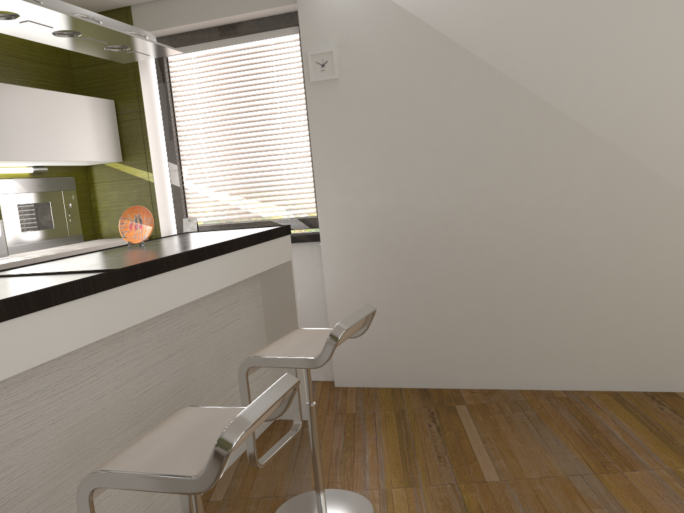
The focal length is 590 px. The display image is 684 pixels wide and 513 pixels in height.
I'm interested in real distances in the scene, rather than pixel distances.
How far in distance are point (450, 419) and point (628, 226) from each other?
57.2 inches

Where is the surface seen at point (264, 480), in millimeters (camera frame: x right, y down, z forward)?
(-360, 1046, 2764)

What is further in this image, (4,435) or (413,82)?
(413,82)

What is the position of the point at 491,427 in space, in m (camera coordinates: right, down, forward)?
(0.78, 0.90, 3.10)

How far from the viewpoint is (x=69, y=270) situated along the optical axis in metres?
2.06

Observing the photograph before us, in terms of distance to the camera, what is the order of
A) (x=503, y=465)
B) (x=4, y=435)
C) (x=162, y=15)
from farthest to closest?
(x=162, y=15)
(x=503, y=465)
(x=4, y=435)

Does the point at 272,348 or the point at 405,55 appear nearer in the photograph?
the point at 272,348

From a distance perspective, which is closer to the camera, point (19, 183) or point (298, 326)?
point (298, 326)

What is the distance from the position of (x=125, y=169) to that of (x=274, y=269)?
1.66m

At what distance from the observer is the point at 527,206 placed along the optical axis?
3.41m

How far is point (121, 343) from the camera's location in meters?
2.21

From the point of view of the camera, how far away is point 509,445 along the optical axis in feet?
9.47

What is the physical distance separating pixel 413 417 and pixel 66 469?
192cm

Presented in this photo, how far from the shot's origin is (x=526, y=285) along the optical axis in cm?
348

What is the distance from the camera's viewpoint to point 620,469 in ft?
8.41

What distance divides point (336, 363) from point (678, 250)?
2119mm

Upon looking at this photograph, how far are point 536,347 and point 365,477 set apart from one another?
1400mm

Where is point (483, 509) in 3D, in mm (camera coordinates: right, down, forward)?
(563, 1010, 2361)

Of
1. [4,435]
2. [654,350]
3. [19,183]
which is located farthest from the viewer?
[19,183]

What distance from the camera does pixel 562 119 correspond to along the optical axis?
329cm

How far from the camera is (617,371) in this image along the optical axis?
11.2ft

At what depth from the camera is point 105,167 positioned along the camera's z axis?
4.32 metres

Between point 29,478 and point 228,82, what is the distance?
3043 millimetres
